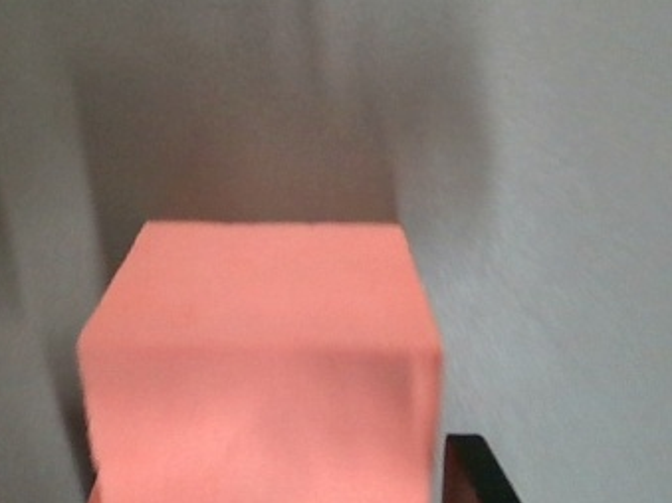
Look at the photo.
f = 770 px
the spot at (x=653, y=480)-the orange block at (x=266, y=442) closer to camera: orange block at (x=266, y=442)
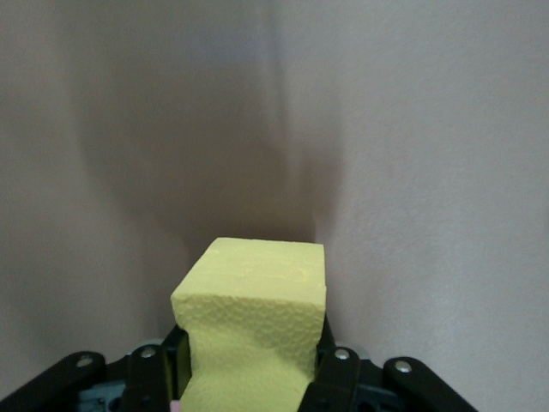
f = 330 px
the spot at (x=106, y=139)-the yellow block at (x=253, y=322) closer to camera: yellow block at (x=253, y=322)
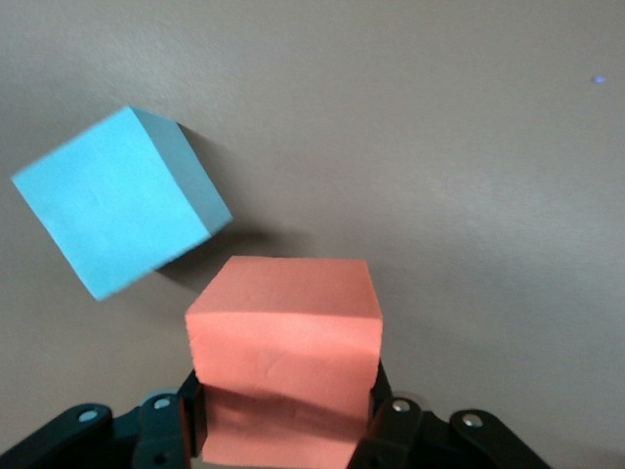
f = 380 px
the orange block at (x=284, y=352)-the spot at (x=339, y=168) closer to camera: orange block at (x=284, y=352)
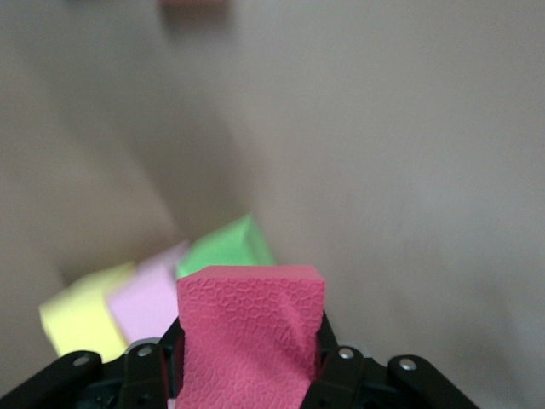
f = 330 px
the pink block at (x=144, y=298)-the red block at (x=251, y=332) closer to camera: red block
